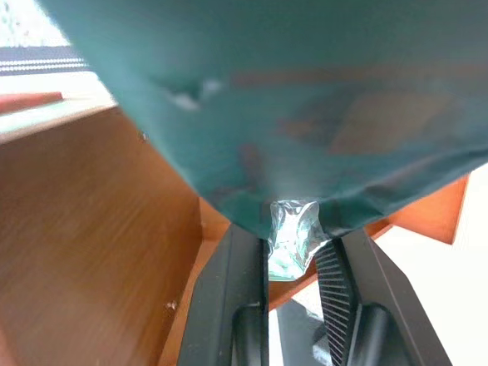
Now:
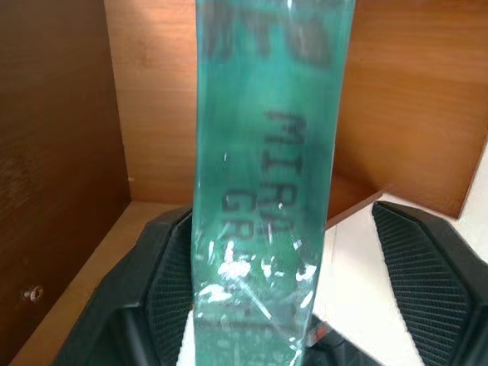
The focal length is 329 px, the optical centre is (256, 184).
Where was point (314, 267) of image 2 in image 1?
moved
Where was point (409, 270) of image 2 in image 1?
on the gripper
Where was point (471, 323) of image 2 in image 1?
on the gripper
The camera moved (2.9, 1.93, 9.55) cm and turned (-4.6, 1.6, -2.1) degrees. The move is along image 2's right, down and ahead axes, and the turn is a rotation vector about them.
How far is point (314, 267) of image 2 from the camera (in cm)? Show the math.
Match in image 1: it moved, so can't triangulate
Depth by eye ≈ 8.3 cm
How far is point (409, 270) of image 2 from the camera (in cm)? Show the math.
Match in image 1: it moves with the camera, so can't triangulate
Depth by eye ≈ 8.2 cm
